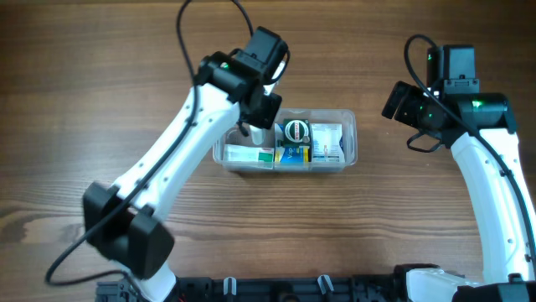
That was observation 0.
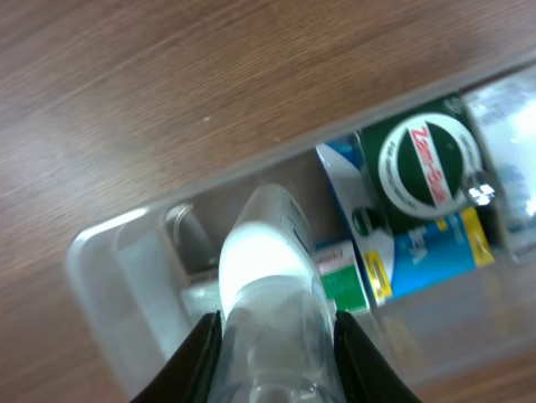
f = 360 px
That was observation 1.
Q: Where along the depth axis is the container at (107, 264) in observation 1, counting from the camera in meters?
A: 0.282
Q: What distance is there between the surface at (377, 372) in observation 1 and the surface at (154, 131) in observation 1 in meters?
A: 0.239
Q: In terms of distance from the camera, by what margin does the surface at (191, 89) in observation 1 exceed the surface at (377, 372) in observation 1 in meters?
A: 0.195
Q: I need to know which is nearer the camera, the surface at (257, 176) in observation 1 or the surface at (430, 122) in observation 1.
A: surface at (430, 122) in observation 1
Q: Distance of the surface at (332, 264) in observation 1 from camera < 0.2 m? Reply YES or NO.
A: NO.
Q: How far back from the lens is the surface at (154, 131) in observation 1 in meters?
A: 0.264
